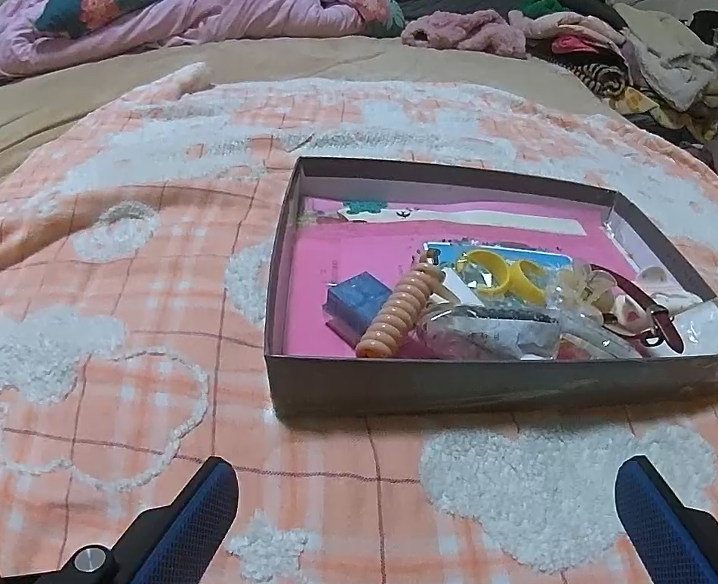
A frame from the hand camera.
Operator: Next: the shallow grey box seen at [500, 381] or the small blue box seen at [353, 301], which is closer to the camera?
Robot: The shallow grey box.
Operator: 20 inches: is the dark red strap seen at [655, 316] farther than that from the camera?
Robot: No.
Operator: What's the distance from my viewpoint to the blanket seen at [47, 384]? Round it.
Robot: 8 inches.
